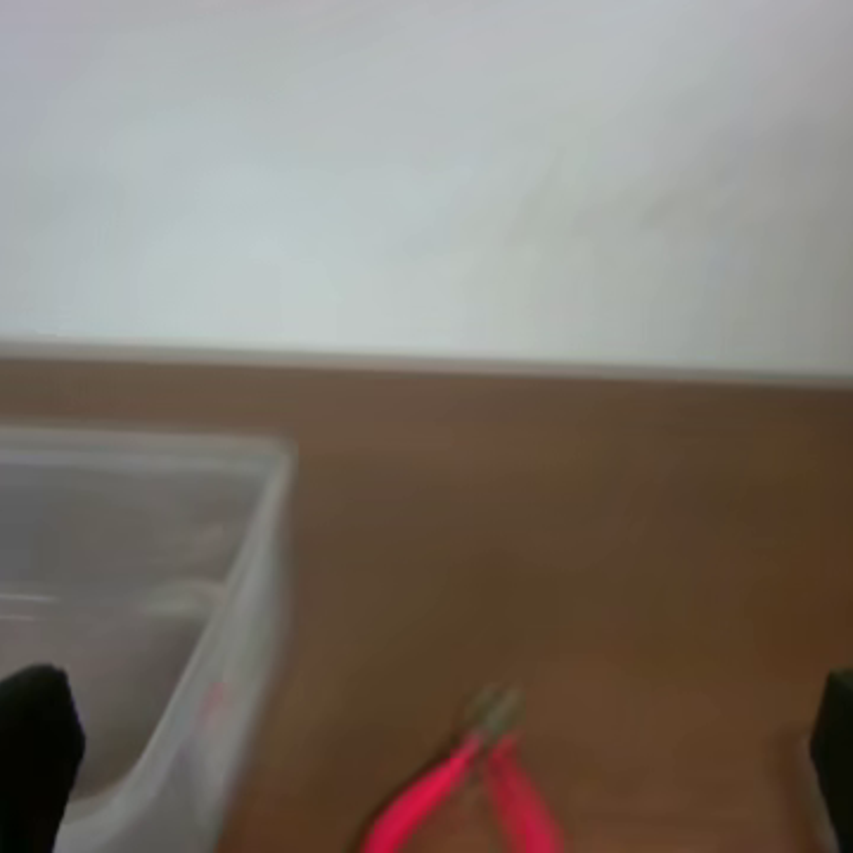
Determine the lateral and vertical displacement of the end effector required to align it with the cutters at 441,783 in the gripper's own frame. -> 0.2 centimeters left, 19.8 centimeters down
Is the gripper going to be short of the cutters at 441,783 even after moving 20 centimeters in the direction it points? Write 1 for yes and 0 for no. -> 0
